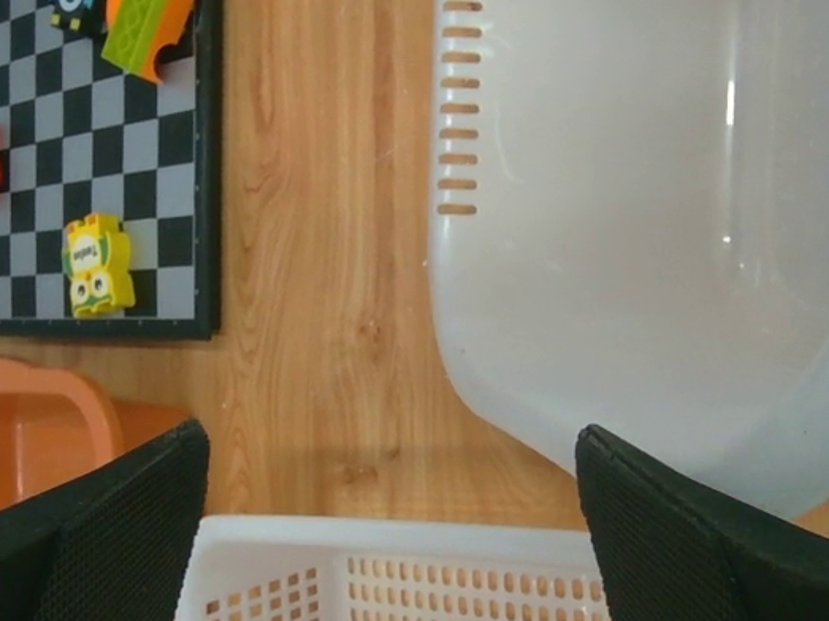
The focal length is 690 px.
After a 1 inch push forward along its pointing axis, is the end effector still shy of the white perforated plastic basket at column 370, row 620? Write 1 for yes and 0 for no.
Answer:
1
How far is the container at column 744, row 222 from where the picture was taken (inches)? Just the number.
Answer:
12.5
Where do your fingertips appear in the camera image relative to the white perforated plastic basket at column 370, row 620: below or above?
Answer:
above
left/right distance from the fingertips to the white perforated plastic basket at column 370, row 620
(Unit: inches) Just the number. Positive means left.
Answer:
+0.6
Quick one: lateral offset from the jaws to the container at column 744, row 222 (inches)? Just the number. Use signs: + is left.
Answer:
-6.3
